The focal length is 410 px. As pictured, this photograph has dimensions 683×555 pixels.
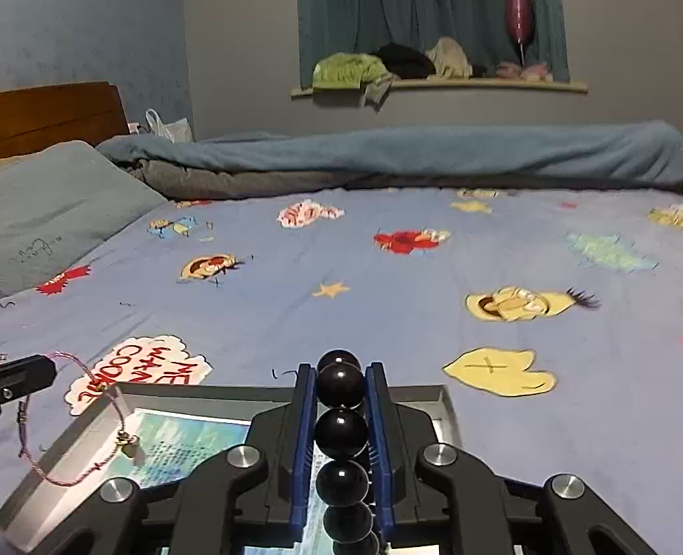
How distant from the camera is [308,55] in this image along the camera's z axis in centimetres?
204.4

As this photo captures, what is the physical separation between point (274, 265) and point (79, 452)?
0.431 metres

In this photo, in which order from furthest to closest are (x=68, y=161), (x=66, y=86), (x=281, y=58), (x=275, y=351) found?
(x=281, y=58) > (x=66, y=86) > (x=68, y=161) > (x=275, y=351)

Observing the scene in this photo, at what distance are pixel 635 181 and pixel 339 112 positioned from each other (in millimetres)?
1647

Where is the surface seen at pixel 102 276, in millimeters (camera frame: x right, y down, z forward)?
(-438, -2, 668)

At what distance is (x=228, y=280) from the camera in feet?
2.036

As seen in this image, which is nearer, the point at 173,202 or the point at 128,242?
the point at 128,242

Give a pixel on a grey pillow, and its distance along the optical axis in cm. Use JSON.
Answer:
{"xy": [33, 220], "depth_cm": 77.0}

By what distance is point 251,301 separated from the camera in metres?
0.547

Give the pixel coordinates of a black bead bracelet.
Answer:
[342,431]

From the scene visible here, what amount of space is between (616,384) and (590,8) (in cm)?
226.4

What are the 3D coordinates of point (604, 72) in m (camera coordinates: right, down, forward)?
(1.420, -1.103, 1.683)

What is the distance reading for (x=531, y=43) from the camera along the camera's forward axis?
2149 mm

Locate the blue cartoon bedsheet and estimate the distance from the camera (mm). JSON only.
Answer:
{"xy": [643, 322], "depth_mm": 364}

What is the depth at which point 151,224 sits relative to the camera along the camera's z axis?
90.9 centimetres

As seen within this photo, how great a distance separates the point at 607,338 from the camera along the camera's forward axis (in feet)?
1.156

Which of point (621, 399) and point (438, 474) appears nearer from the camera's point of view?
point (438, 474)

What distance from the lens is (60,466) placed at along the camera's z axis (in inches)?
9.81

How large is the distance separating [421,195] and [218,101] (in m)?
1.783

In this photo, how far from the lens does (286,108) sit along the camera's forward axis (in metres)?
2.196
